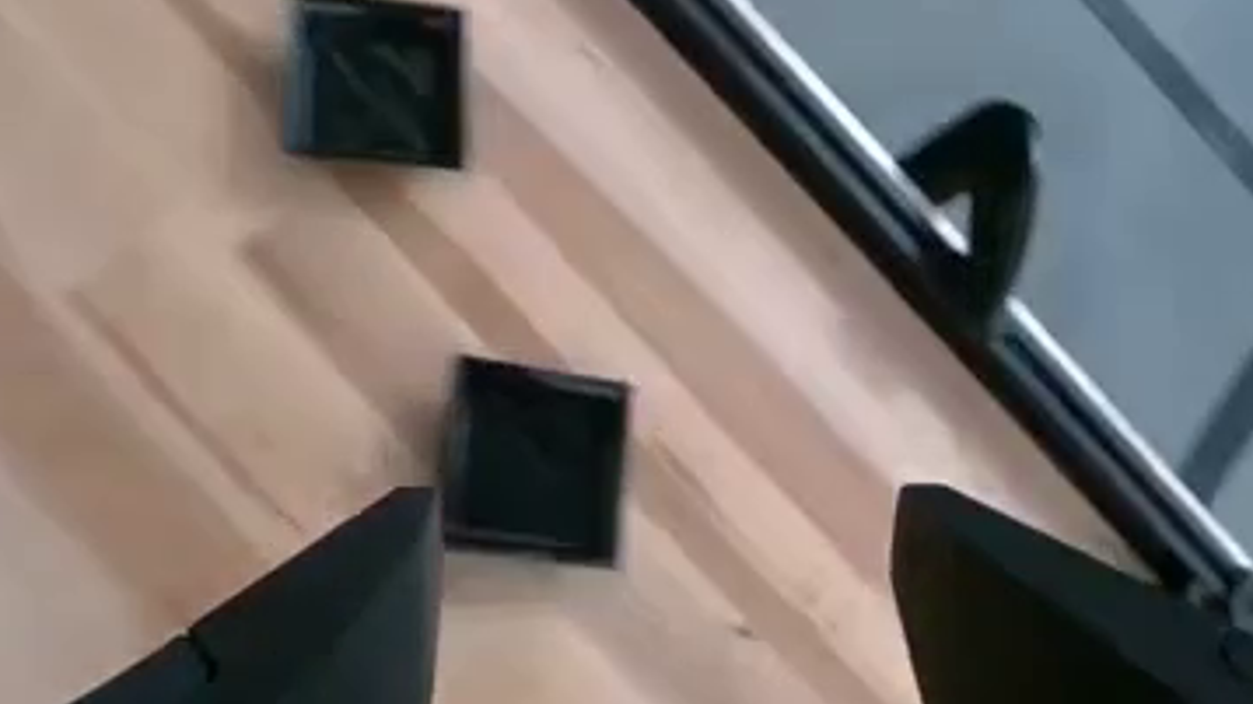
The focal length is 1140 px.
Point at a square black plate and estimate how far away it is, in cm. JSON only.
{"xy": [372, 75], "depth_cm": 38.7}
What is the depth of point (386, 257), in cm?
38.4
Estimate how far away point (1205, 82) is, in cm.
185.4
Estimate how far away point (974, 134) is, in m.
0.46
